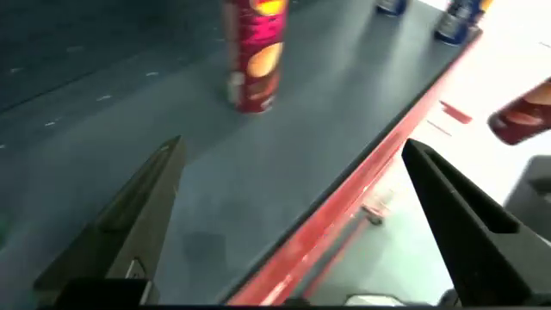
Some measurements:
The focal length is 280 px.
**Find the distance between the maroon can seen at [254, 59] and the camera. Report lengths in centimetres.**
32.7 centimetres.

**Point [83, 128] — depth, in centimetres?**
36.6 centimetres.

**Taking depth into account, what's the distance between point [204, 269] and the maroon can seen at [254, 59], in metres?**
0.231 metres.

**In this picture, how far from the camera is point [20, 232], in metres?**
0.281 metres.

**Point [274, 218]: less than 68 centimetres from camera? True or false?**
True.

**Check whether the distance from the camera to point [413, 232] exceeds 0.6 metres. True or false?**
True.

